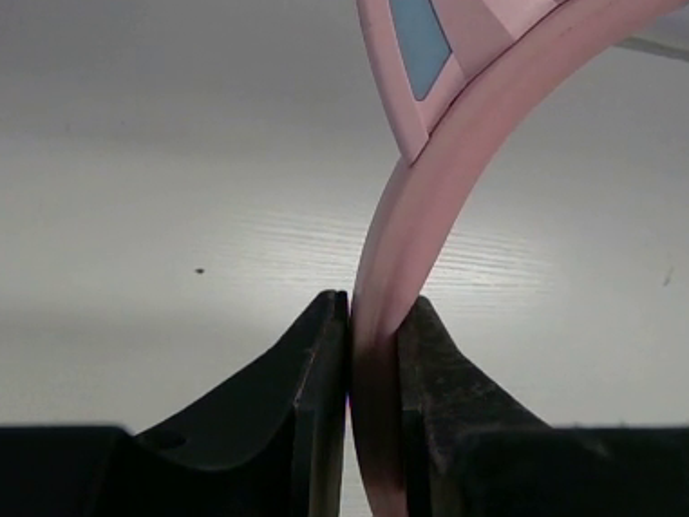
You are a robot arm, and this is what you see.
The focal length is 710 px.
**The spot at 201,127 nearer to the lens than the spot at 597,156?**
yes

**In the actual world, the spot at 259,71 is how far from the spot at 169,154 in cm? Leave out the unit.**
8.3

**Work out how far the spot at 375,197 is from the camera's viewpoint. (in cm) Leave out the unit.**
48.5

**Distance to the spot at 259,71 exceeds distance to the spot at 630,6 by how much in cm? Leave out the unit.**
36.1

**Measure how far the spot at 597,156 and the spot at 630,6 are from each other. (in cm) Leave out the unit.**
45.8

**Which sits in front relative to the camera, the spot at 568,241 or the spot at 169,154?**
spot at 169,154

